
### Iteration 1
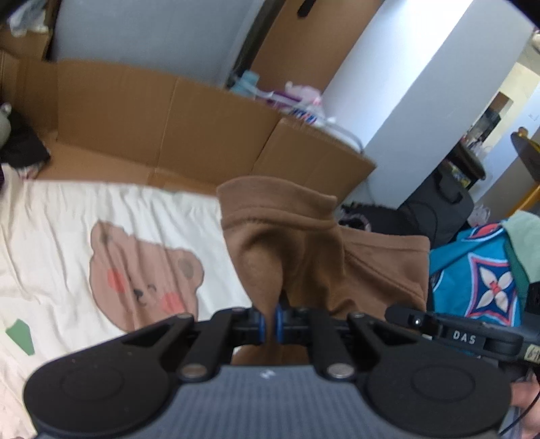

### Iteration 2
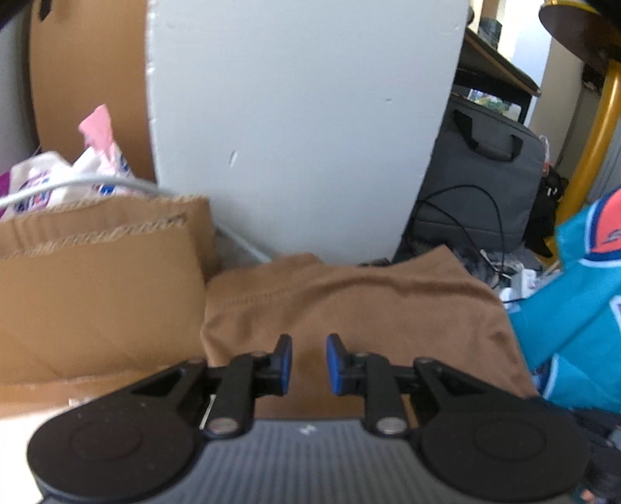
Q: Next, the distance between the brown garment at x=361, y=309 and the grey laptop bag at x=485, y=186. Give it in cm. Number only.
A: 52.2
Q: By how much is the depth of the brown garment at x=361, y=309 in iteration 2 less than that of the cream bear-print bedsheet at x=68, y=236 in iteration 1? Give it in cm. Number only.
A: 8.9
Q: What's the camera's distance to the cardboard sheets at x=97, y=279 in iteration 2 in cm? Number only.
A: 16.9
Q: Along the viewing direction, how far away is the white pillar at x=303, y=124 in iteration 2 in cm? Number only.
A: 19.7
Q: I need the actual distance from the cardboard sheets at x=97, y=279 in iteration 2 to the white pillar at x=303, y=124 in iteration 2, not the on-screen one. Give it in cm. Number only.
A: 19.1
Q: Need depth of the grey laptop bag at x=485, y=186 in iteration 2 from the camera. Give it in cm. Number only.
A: 54.3
